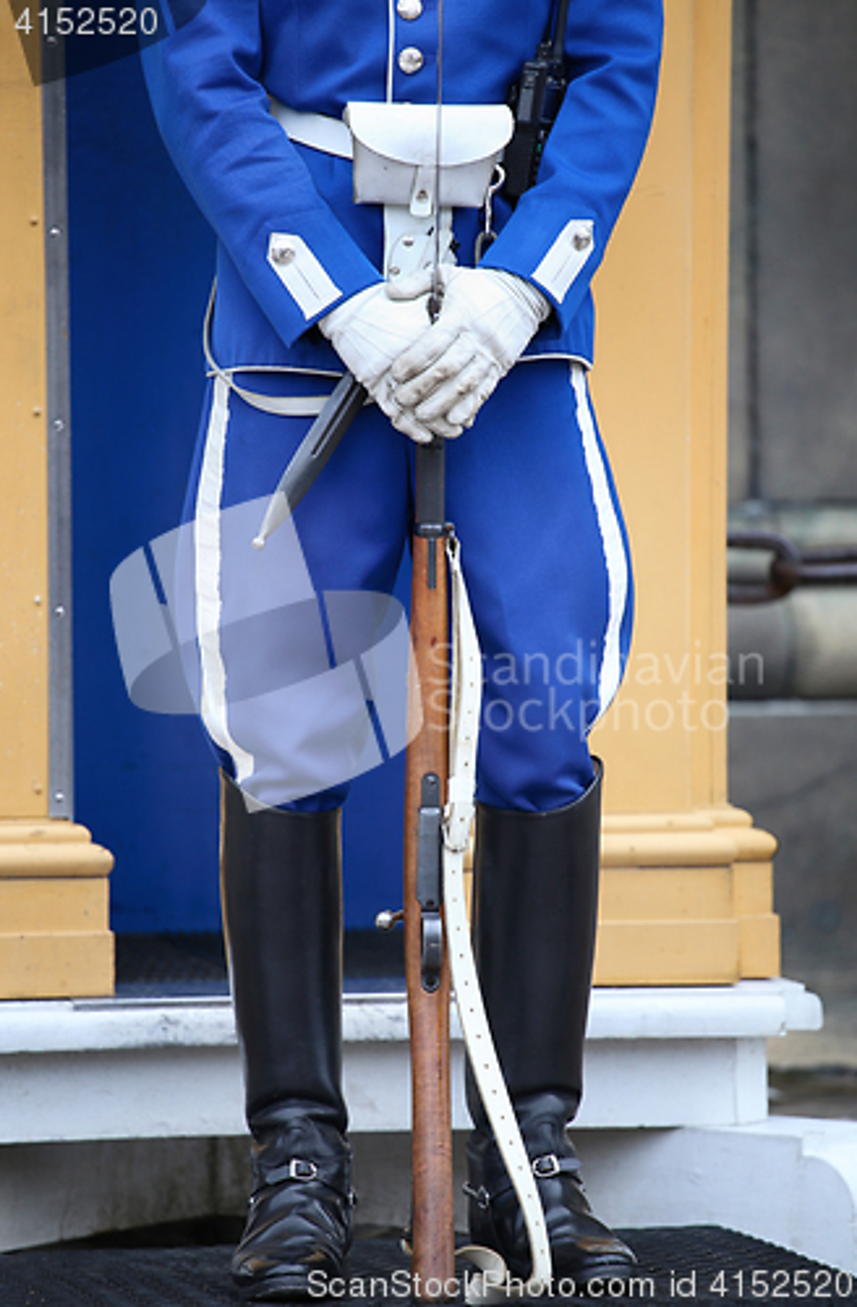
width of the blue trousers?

44 cm.

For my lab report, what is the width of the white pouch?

15 cm.

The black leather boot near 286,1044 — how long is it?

48 cm.

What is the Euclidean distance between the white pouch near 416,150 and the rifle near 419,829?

66 cm.

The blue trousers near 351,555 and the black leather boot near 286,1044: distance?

49 cm.

